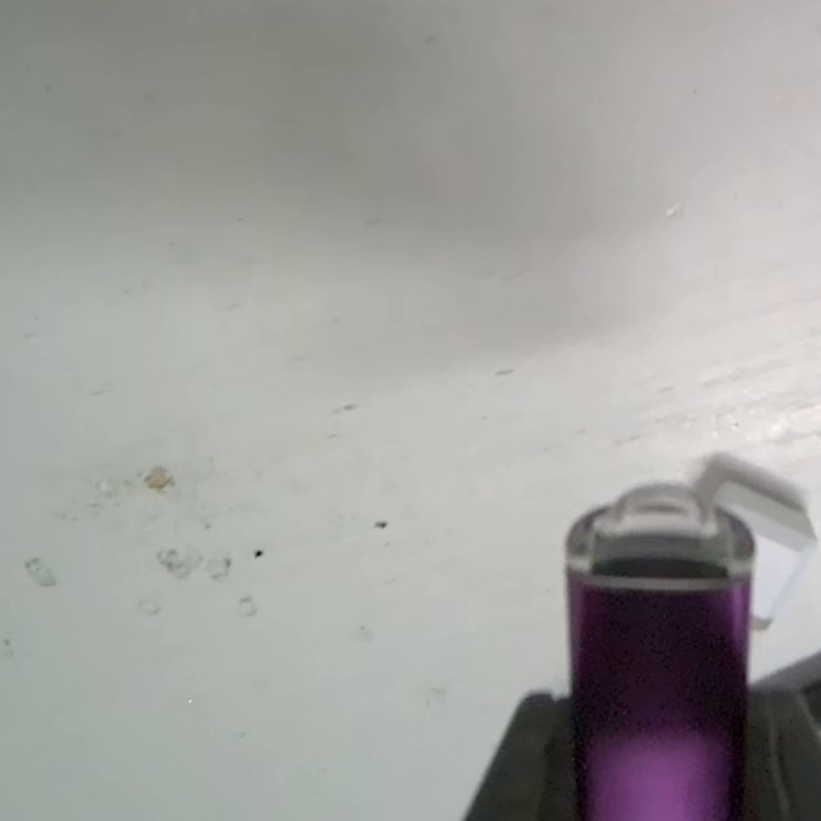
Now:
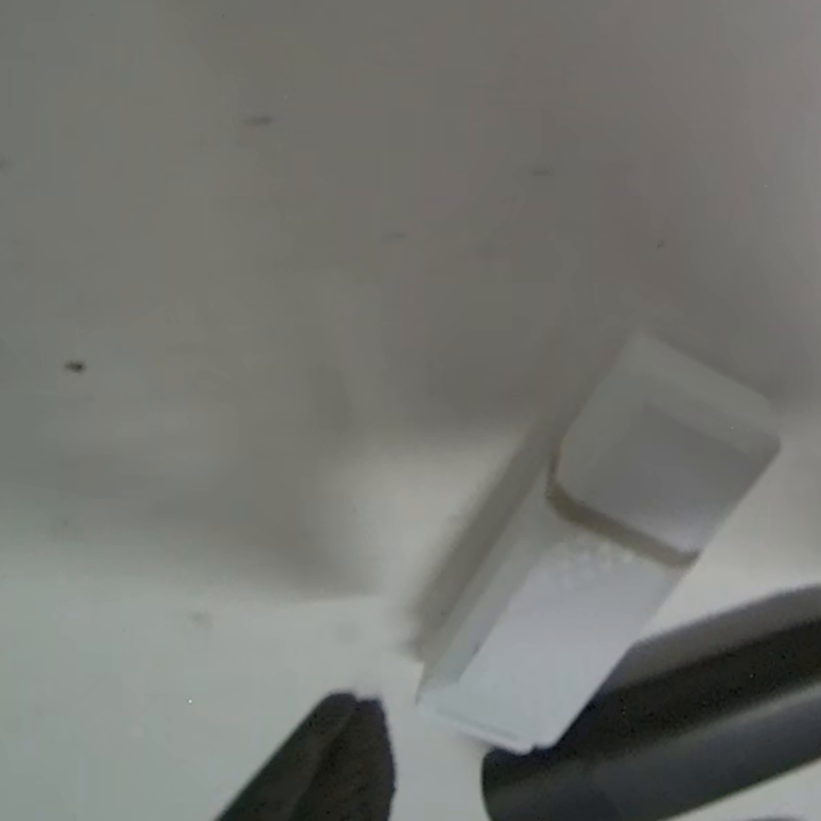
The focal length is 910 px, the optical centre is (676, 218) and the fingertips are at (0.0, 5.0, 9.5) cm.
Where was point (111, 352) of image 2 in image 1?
[402, 513]
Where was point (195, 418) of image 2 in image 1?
[453, 553]
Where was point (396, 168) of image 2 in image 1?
[584, 394]
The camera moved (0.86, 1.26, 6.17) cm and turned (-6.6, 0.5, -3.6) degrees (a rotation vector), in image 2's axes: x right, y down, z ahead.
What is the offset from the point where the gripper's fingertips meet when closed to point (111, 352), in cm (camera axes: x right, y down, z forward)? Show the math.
In image 1: (402, 513)
Lens distortion: small
Corrected for the turn = (402, 513) rotated by (6.6, -0.5, 3.6) degrees = (387, 384)
Parallax in x = 387 - 111 = 276 px
Pixels from centre = 387 - 676 = -289 px
Depth = (focal length * move right - pixels from centre * move ahead) / parallax = (910 * 0.86 - (-289) * 6.17) / 276 = (782.6 - (-1783.13)) / 276 = 2565.73 / 276 = 9.3 cm
Right of the camera = (x - centre x) * depth / focal length = (111 - 676) * 9.3 / 910 = -5.8 cm
Down from the camera = (y - centre y) * depth / focal length = (352 - 218) * 9.3 / 910 = 1.4 cm
From the fingertips = (right, down, depth) - fingertips = (-5.8, 1.4, 9.3) - (0.0, 5.0, 9.5) = (-5.8, -3.6, -0.2) cm
If I closed now, would that point be between the fingertips? no
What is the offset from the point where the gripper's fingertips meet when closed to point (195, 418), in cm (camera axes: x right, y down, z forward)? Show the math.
In image 1: (453, 553)
Lens distortion: small
Corrected for the turn = (453, 553) rotated by (6.6, -0.5, 3.6) degrees = (435, 425)
Parallax in x = 435 - 195 = 240 px
Pixels from centre = 435 - 676 = -241 px
Depth = (focal length * move right - pixels from centre * move ahead) / parallax = (910 * 0.86 - (-241) * 6.17) / 240 = (782.6 - (-1486.97)) / 240 = 2269.57 / 240 = 9.5 cm
Right of the camera = (x - centre x) * depth / focal length = (195 - 676) * 9.5 / 910 = -5.0 cm
Down from the camera = (y - centre y) * depth / focal length = (418 - 218) * 9.5 / 910 = 2.1 cm
From the fingertips = (right, down, depth) - fingertips = (-5.0, 2.1, 9.5) - (0.0, 5.0, 9.5) = (-5.0, -2.9, 0.0) cm
If I closed now, would that point be between the fingertips? no
